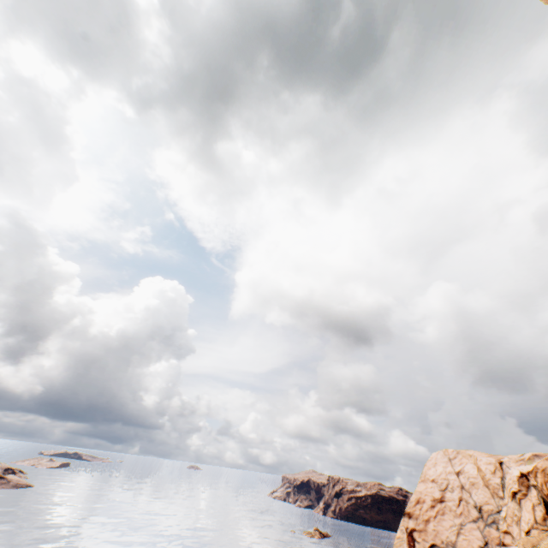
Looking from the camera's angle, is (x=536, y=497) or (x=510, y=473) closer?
(x=536, y=497)

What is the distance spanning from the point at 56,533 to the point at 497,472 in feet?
340

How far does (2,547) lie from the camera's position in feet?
164

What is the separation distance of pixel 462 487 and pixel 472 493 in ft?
9.40

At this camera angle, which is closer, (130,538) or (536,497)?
(536,497)

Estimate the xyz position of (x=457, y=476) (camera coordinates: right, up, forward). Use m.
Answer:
(51.07, -56.31, 76.19)

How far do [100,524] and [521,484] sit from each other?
97710 millimetres

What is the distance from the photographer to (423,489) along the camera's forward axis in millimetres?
79438

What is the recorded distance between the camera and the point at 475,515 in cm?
6738

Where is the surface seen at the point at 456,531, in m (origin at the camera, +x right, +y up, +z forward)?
(45.04, -63.39, 67.50)

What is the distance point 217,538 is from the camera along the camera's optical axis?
237 feet

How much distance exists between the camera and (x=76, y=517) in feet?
239

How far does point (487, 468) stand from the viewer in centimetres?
6994

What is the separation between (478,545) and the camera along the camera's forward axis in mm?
62750

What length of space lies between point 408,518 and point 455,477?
17171 mm

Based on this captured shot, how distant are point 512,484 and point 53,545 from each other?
92.9 m

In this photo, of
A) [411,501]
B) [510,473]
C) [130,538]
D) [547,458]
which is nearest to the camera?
[547,458]

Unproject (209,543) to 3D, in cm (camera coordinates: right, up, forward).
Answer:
(-1591, -6628, 6744)

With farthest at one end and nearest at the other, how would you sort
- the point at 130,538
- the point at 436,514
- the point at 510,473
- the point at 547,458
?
the point at 436,514 > the point at 130,538 > the point at 510,473 > the point at 547,458

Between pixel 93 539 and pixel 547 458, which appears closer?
pixel 547 458

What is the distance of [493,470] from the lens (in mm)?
68750

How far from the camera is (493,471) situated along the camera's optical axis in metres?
68.6

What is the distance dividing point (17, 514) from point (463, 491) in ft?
377
